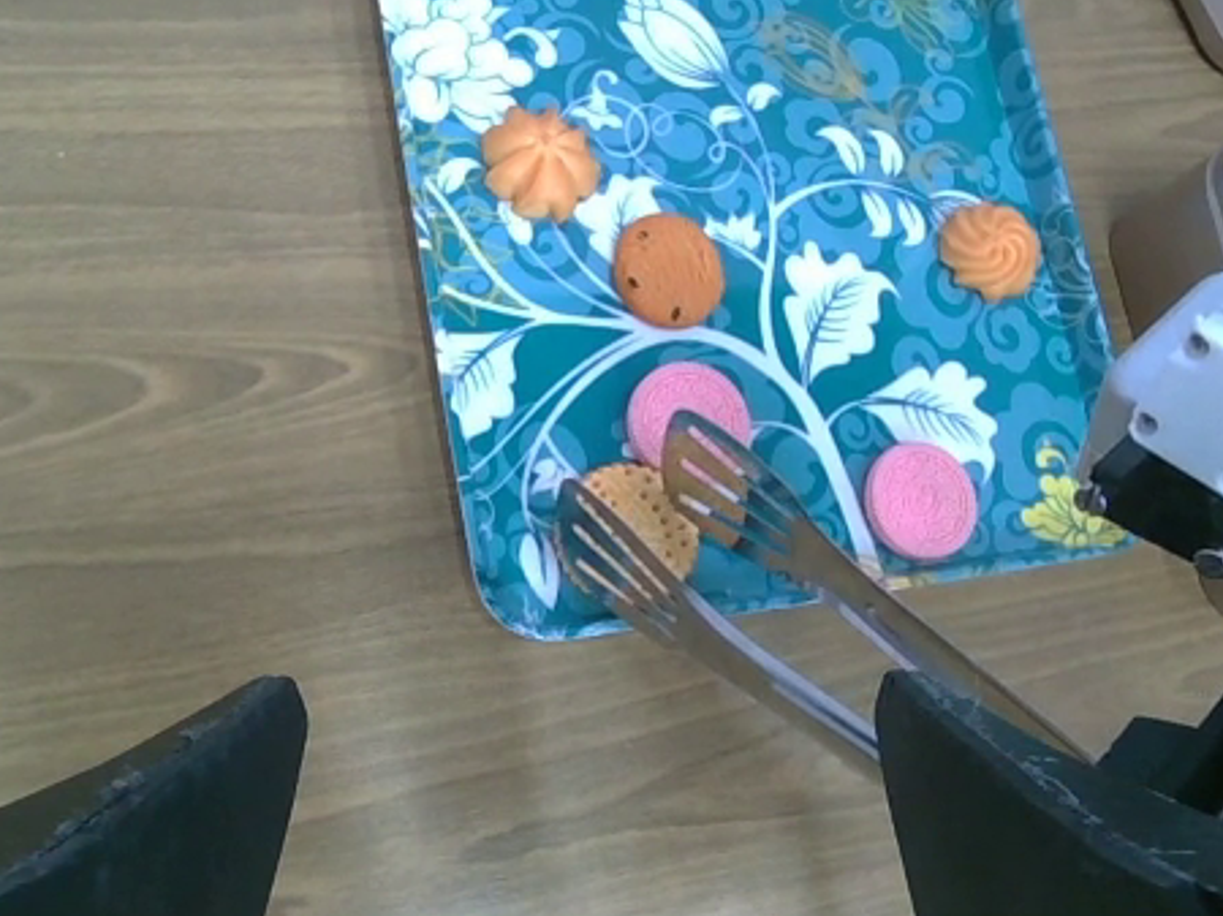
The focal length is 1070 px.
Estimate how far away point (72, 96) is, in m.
0.341
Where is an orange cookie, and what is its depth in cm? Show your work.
Pixel: (664, 259)
Edges: (615, 271), (721, 271)
Size in pixels = 721 - 615 = 106 px
Real size ≈ 3.9 cm
Distance from the camera = focal length × real size / size in pixels = 1070 × 3.9 / 106 = 39.4 cm
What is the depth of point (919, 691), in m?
0.134
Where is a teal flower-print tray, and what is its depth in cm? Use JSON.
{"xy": [767, 88], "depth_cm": 41.0}
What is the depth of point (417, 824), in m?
0.327
